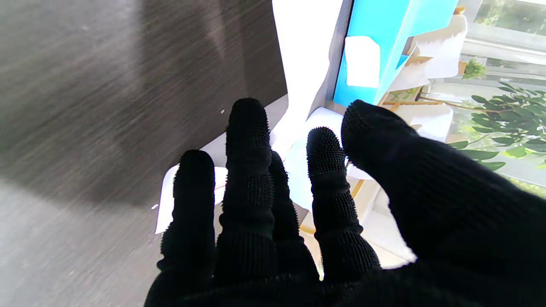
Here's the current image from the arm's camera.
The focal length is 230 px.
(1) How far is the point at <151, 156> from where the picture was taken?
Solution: approx. 0.118 m
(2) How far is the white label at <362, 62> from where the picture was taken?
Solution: approx. 0.281 m
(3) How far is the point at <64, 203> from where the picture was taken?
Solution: approx. 0.091 m
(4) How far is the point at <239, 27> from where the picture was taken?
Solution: approx. 0.133 m
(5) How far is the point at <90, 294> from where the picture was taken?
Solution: approx. 0.120 m
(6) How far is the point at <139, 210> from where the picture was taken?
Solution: approx. 0.126 m
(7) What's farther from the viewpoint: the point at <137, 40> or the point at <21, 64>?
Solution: the point at <137, 40>
